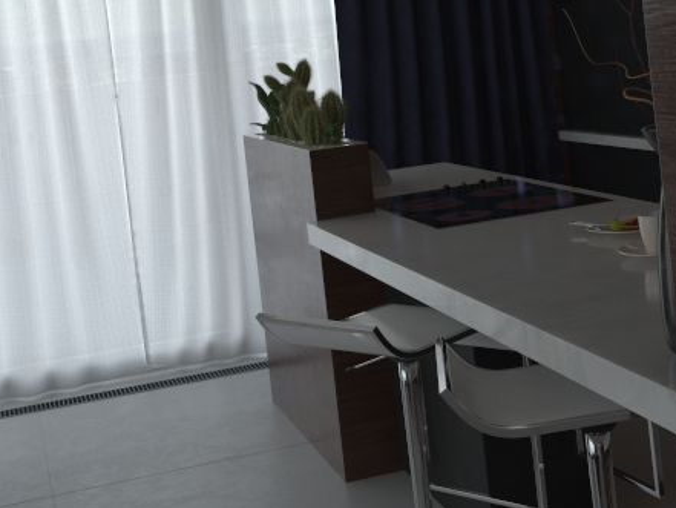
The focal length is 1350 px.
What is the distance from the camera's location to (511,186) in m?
4.16

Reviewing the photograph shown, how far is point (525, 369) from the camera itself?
256 centimetres

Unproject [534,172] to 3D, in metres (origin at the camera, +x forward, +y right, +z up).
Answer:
(5.98, 0.87, 0.36)

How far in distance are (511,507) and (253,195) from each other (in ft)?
5.99

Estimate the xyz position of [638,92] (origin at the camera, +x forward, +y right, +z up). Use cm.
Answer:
(513, 116, 61)

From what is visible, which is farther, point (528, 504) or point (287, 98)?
point (287, 98)

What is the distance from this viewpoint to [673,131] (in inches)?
70.2

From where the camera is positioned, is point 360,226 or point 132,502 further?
point 132,502

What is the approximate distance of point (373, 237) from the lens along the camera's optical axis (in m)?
3.52

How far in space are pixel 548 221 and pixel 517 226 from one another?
0.08 metres

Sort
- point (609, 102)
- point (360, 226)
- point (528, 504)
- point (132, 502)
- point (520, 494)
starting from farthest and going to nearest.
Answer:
point (609, 102)
point (132, 502)
point (360, 226)
point (520, 494)
point (528, 504)

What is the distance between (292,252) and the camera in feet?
14.3

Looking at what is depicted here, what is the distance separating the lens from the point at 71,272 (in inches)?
219

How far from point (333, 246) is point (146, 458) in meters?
1.28

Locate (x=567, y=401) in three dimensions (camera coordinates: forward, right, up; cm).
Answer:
(232, 39, -24)

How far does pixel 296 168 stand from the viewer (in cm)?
410

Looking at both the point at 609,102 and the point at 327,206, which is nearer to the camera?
the point at 327,206

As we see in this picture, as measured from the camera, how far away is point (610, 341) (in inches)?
85.0

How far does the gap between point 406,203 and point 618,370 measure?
2.08 metres

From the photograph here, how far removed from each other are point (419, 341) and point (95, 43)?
299cm

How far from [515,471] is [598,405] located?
115 cm

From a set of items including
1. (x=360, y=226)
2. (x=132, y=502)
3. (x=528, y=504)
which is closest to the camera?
(x=528, y=504)

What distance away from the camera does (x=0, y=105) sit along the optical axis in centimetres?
534
